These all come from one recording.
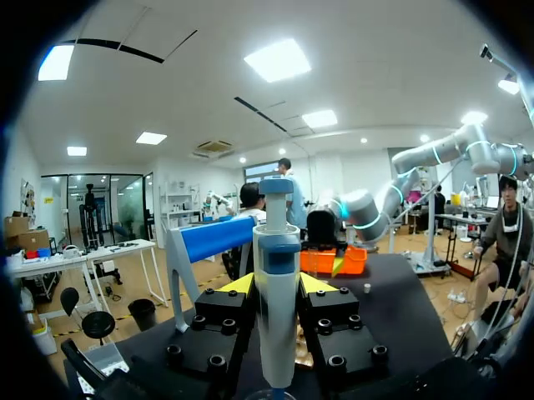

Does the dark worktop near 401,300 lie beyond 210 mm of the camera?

yes

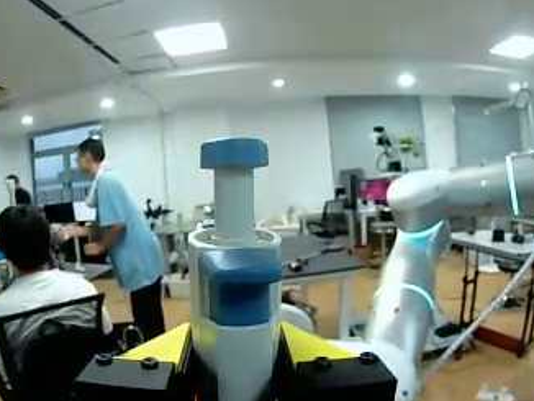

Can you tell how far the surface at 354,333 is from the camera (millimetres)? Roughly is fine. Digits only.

2290

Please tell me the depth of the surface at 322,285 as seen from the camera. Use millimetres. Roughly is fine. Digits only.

3911

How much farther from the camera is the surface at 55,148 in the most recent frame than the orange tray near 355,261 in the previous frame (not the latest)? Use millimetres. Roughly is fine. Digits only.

4621

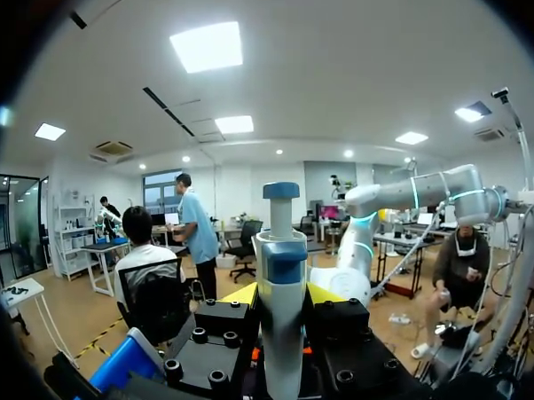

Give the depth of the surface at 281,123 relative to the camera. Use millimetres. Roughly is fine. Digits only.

3158

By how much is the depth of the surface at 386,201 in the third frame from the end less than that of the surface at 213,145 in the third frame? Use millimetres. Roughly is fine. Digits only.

3222

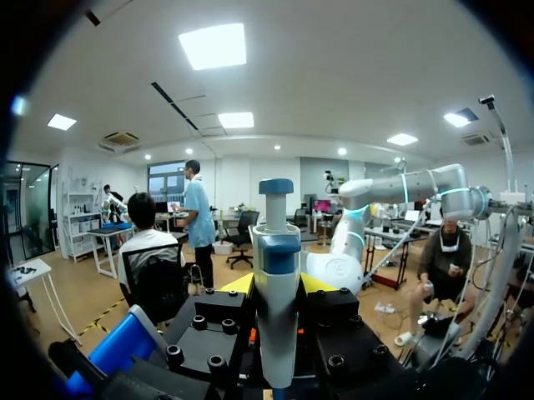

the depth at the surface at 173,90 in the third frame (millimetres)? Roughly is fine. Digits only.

1794

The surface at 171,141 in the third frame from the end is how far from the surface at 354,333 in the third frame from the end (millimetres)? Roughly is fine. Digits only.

4043

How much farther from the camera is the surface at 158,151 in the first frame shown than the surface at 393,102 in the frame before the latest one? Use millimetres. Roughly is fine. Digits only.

1634

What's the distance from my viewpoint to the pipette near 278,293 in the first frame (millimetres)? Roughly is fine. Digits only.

80

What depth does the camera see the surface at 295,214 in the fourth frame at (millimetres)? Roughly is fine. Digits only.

4963

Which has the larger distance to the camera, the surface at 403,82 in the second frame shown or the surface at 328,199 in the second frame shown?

surface at 328,199 in the second frame shown

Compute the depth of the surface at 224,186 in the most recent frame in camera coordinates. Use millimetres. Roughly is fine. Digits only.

5035

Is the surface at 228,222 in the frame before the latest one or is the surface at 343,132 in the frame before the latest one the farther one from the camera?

surface at 228,222 in the frame before the latest one

